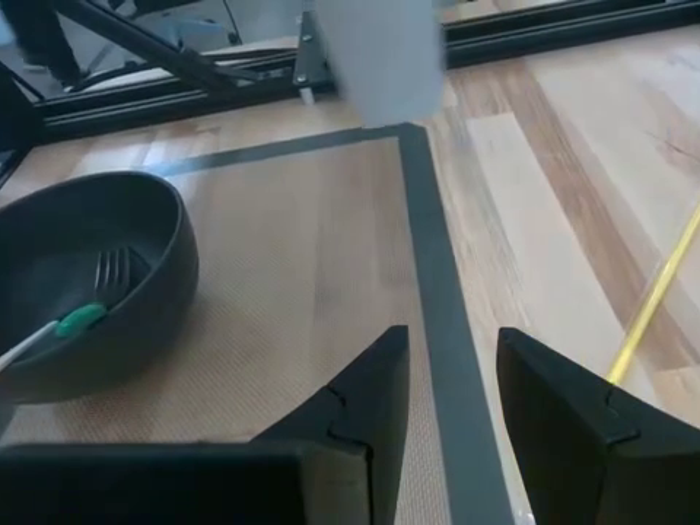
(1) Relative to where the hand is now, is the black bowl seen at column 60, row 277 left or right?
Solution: left
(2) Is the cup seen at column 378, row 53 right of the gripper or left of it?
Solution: left
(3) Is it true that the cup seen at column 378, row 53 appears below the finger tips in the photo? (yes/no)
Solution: no
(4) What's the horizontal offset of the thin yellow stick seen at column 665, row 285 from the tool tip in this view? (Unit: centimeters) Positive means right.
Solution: 13.8
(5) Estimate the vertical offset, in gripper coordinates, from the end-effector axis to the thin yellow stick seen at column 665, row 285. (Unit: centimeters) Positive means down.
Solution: 5.2
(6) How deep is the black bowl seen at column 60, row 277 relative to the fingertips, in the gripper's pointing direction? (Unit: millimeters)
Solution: 188
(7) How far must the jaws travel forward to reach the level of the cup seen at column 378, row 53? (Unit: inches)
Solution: 7.7
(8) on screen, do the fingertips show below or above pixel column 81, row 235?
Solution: below
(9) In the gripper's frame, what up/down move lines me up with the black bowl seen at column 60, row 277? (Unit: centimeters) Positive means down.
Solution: 6.0
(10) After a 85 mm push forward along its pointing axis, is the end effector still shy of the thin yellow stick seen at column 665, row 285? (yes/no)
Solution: yes
